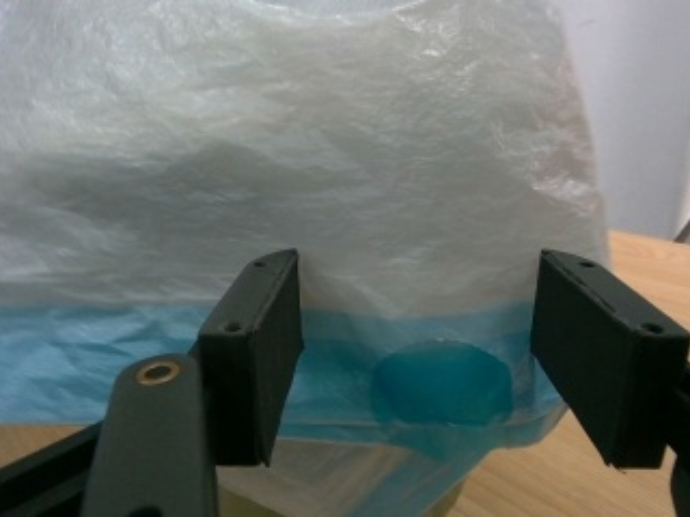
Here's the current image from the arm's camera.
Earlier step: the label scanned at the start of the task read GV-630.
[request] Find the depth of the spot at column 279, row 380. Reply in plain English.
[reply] That's 8.3cm.
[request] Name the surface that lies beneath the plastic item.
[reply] A light wooden surface
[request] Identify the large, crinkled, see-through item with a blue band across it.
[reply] It is a translucent plastic bag.
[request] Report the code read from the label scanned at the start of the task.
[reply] GV-630
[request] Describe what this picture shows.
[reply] Two black gripper jaws are in front of a translucent plastic bag with a blue band, above a light wooden surface and with a pale wall behind.
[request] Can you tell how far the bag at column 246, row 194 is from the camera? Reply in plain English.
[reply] 11.3cm, roughly.
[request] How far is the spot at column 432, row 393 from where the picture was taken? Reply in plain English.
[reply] Depth: 10.8cm.
